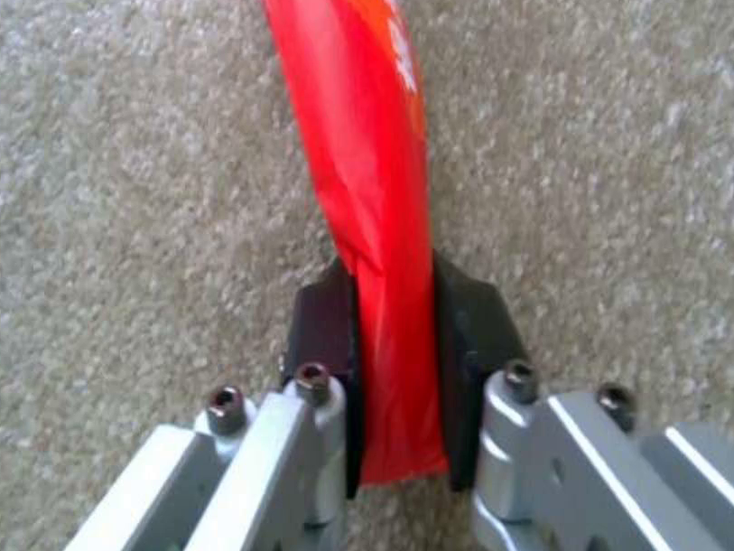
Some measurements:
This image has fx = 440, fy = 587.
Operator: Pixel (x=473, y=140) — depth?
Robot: 14.4 cm.
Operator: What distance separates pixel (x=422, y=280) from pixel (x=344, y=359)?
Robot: 2.9 cm.
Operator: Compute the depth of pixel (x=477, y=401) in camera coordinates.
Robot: 9.0 cm.
